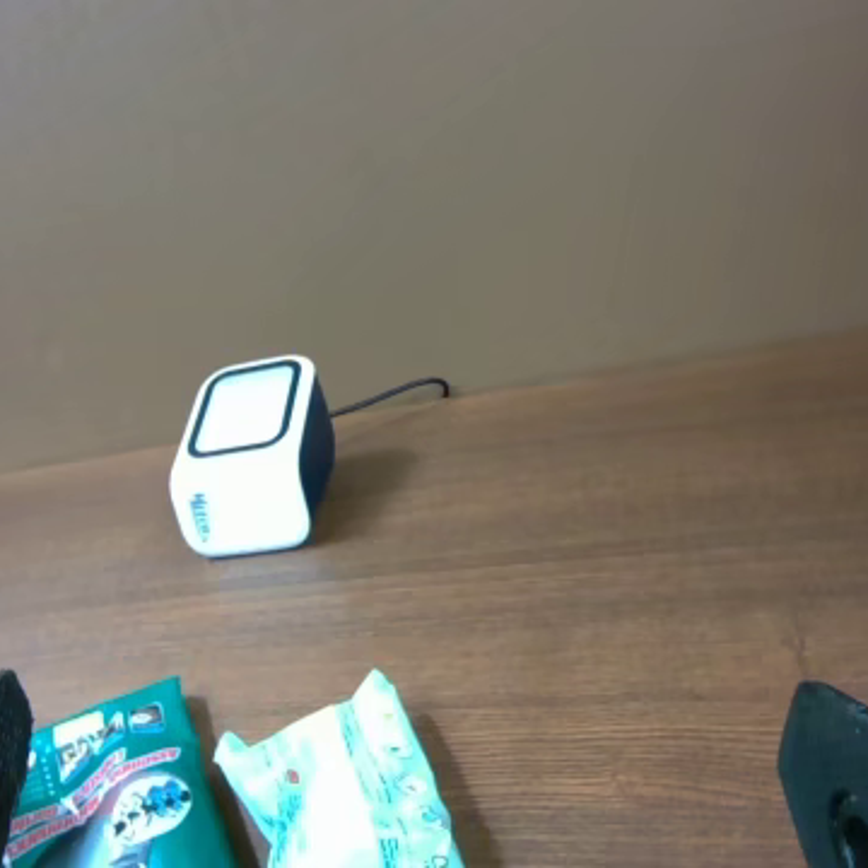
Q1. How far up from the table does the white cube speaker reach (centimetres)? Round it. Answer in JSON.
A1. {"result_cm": 9}

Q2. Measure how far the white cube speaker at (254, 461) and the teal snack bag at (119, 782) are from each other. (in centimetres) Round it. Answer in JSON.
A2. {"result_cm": 21}

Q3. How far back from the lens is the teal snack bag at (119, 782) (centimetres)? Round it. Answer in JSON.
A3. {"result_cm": 32}

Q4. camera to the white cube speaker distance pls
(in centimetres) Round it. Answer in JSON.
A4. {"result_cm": 48}

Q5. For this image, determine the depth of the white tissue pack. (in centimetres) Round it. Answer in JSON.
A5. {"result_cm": 28}

